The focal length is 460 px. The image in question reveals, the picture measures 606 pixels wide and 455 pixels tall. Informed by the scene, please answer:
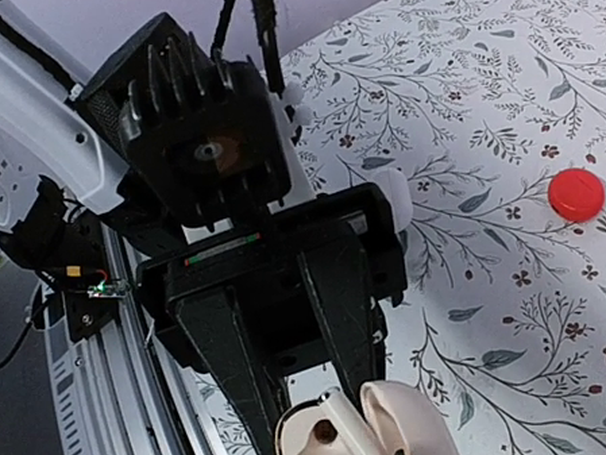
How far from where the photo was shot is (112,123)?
20.3 cm

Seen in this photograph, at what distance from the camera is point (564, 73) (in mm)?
423

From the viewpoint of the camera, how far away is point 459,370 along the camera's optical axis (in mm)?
300

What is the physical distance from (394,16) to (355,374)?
1.944ft

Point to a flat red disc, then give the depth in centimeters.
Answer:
[575, 195], 32.0 centimeters

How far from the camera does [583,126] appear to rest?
375 millimetres

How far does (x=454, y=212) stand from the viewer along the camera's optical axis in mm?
378

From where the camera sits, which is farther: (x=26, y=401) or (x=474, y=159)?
(x=26, y=401)

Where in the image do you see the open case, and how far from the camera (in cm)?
(311, 425), 10.5 cm

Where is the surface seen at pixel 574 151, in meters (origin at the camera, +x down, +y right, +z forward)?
(-0.072, 0.245, 0.365)

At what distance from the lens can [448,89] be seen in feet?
1.542

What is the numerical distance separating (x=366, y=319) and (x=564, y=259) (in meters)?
0.252

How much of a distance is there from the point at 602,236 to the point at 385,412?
303 mm

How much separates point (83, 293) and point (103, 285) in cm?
3.7

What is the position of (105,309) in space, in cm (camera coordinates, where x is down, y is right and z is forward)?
(8.6, -21.3, 46.0)

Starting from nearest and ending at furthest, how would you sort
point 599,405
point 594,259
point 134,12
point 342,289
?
1. point 342,289
2. point 599,405
3. point 594,259
4. point 134,12

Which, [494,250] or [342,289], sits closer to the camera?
[342,289]

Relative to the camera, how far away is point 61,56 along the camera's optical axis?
0.230 metres

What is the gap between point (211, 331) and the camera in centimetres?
14.3
